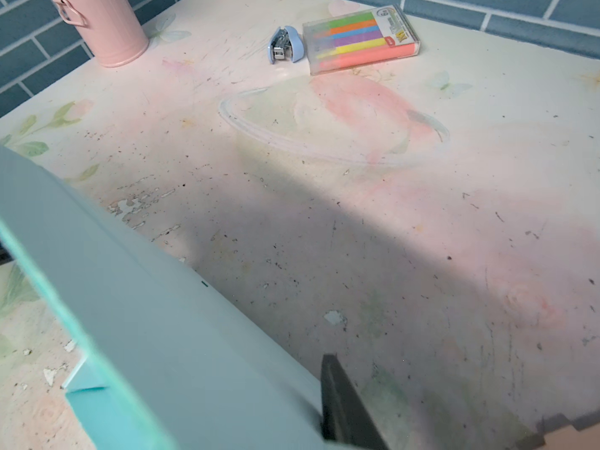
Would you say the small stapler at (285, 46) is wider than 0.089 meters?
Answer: no
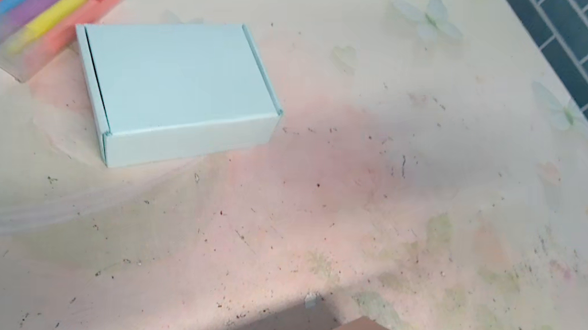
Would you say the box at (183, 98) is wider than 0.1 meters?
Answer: yes
